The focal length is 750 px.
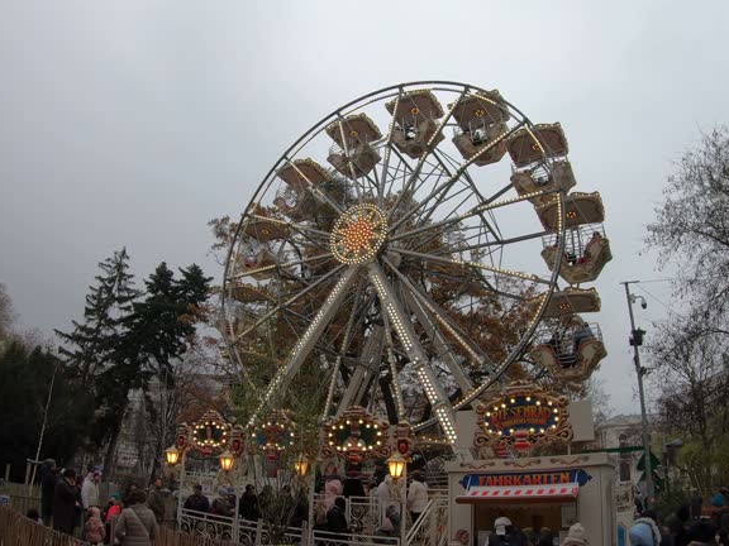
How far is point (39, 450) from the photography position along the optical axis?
31.0 meters

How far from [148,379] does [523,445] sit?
3022 cm

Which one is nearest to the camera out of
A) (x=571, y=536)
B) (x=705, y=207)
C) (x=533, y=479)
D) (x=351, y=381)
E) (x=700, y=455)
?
(x=571, y=536)

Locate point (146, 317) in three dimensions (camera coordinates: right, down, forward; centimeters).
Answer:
(-1220, 251, 4214)

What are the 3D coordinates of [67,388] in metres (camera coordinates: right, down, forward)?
(-13.71, 5.35, 34.92)

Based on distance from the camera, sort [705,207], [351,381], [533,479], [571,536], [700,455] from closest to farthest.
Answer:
[571,536]
[533,479]
[705,207]
[351,381]
[700,455]

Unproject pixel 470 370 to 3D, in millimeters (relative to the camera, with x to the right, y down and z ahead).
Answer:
(3845, 3565, 27199)

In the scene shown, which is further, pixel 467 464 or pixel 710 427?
pixel 710 427

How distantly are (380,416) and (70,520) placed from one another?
909 centimetres

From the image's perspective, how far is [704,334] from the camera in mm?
19912

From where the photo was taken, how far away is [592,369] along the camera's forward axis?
752 inches

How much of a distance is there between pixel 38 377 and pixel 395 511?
23.2 m

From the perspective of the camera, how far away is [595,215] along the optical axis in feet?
68.8

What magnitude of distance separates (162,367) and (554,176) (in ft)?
89.7

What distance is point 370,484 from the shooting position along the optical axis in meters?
21.9

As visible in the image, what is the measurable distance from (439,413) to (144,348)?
2595cm

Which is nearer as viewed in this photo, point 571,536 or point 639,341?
point 571,536

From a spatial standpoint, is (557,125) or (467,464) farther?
(557,125)

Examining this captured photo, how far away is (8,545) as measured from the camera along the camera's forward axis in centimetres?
1021

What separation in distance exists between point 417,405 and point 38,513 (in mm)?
18343

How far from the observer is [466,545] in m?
13.4

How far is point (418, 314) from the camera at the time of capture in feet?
75.6

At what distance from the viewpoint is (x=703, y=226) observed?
20.3 meters
